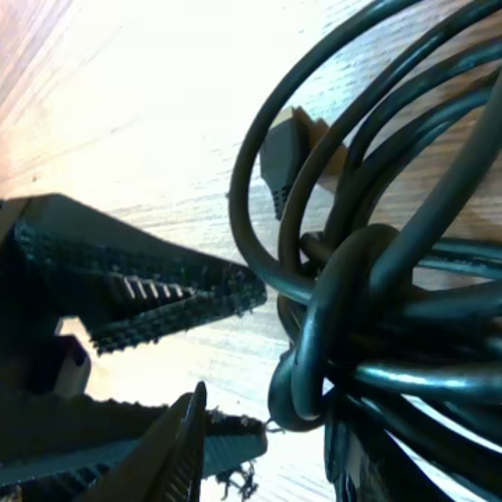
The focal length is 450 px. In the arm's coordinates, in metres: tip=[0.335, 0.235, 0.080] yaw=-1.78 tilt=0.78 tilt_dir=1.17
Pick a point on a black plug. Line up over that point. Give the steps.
Black plug: pixel (286, 141)
Where the gripper would land: (274, 413)
Offset right in the picture ≈ -0.062 m, ignoring height (the point only appears right of the landing spot because of the viewpoint)
Offset up in the picture ≈ 0.050 m
Picture right, in the arm's axes = (cos(yaw), sin(yaw)) = (cos(-1.78), sin(-1.78)) = (-0.208, -0.978)
Picture up, in the arm's axes = (-sin(yaw), cos(yaw)) = (0.978, -0.208)
Move = offset right * picture right + offset up * picture up = -0.062 * (-0.208, -0.978) + 0.050 * (0.978, -0.208) = (0.062, 0.050) m
Goal = tip + move = (0.335, 0.235) + (0.062, 0.050) = (0.397, 0.285) m
Distance to move = sqrt(0.062^2 + 0.050^2) = 0.080 m
Lined up before the move (within 0.02 m)? 0.080 >= 0.02, so no
